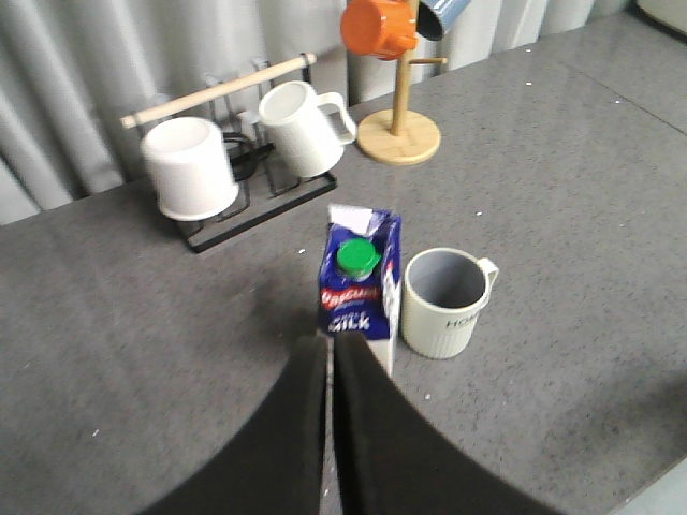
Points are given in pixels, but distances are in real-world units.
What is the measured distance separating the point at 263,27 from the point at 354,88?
0.694 ft

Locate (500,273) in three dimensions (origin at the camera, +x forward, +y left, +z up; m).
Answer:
(0.651, -0.194, -0.049)

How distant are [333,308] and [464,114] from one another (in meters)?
0.547

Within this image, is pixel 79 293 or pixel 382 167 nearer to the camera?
pixel 79 293

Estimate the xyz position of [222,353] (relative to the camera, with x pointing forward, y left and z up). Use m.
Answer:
(0.585, 0.134, -0.133)

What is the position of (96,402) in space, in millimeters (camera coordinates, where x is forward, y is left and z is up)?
(547, 256, -175)

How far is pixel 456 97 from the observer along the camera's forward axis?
2.968ft

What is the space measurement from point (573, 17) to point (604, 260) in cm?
56.7

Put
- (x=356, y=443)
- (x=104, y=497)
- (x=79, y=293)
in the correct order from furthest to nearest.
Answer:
1. (x=79, y=293)
2. (x=104, y=497)
3. (x=356, y=443)

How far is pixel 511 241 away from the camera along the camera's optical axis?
2.246 feet

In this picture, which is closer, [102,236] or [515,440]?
[515,440]

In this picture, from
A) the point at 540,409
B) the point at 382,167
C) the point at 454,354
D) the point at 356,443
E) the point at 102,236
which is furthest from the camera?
the point at 382,167

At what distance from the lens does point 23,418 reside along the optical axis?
535 millimetres

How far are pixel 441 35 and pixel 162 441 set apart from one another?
0.598 meters

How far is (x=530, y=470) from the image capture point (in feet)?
1.622

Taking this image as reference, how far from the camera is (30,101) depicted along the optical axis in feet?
2.168

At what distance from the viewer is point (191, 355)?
0.584 m

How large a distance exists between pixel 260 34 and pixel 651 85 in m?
0.662

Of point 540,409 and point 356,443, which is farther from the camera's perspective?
point 540,409

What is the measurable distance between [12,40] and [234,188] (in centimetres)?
30.1

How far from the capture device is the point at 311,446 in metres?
0.074

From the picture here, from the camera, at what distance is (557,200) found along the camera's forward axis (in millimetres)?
730

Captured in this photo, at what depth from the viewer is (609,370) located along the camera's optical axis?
55.6 centimetres
